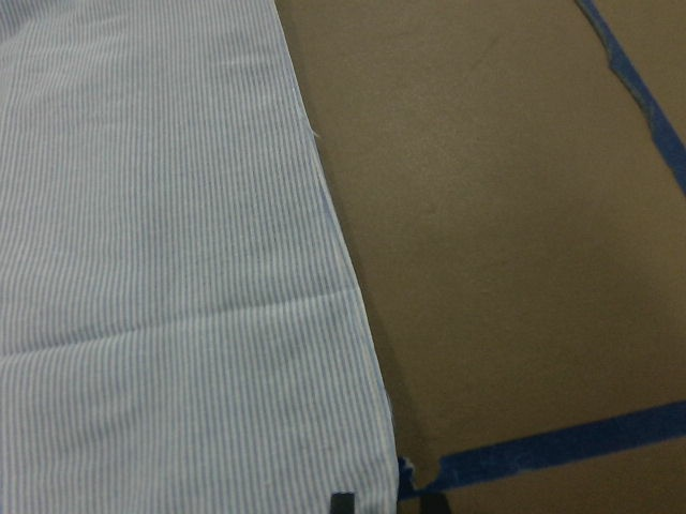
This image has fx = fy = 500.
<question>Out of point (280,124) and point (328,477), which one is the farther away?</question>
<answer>Point (280,124).</answer>
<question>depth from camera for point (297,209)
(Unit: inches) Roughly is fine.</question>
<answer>8 inches.</answer>
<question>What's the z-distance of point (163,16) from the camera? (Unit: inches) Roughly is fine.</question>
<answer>11 inches.</answer>
